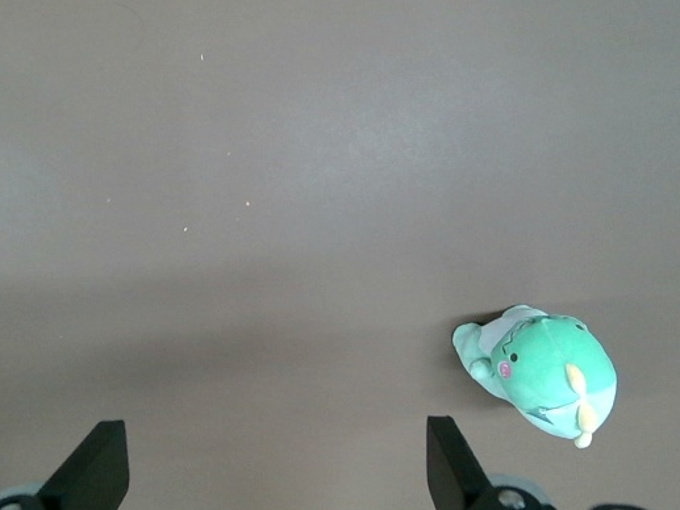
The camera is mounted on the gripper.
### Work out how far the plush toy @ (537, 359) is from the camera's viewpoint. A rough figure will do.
45 cm

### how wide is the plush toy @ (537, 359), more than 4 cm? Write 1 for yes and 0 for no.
1

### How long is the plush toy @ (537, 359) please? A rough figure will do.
14 cm

